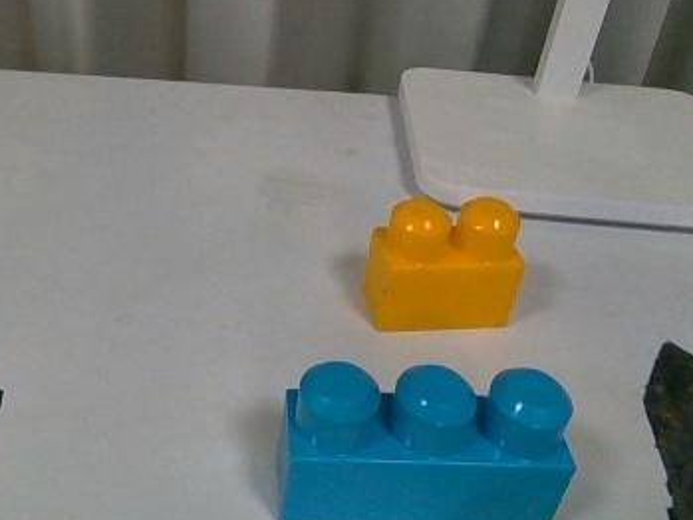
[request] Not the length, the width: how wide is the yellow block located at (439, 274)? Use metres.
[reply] Roughly 0.069 metres
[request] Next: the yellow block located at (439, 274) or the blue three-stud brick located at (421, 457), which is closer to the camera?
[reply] The blue three-stud brick
